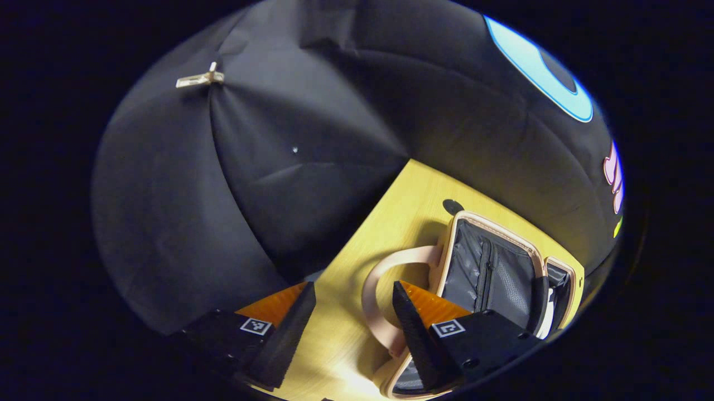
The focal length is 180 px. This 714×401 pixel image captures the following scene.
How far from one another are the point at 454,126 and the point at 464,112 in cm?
4.4

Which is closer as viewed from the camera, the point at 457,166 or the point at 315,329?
the point at 315,329

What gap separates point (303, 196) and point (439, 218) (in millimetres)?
327

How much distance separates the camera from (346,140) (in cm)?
39.3

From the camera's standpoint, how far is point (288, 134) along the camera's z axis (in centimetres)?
34.0

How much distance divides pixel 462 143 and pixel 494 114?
0.114 meters

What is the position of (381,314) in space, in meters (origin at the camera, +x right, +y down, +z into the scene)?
(0.020, 0.122, 0.144)

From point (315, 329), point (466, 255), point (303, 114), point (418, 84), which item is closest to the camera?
point (315, 329)

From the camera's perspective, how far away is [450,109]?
267 millimetres

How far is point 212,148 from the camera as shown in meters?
0.249

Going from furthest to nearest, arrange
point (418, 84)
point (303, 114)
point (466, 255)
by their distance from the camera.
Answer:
1. point (303, 114)
2. point (418, 84)
3. point (466, 255)

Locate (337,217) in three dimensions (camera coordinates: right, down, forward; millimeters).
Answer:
(-68, 44, 525)

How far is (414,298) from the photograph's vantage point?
0.109 meters

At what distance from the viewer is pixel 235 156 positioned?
29.3cm

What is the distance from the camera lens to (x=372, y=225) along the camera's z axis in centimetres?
28.0

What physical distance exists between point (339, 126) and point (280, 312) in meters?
0.389

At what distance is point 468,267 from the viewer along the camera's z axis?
0.188 meters

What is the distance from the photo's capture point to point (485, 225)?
0.232 meters

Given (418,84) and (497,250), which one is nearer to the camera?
(497,250)

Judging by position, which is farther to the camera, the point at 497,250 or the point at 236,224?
the point at 236,224

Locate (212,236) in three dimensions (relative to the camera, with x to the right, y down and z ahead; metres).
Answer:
(-0.330, 0.083, 0.295)

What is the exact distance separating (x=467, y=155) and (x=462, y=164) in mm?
36

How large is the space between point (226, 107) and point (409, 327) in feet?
1.451
